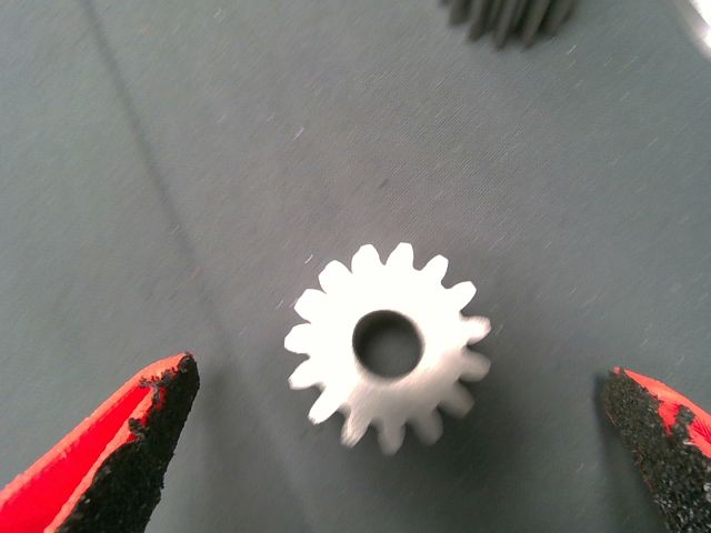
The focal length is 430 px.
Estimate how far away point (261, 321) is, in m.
0.12
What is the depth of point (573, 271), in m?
0.11
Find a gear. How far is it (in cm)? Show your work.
Location: (371, 399)
Opposite edges: (319, 291), (466, 413)
Size in pixels = √((466 - 319)² + (413 - 291)²) = 191 px
True size ≈ 3.9 cm
Depth = focal length × true size / size in pixels = 430 × 3.9 / 191 = 8.8 cm
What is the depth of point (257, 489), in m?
0.11
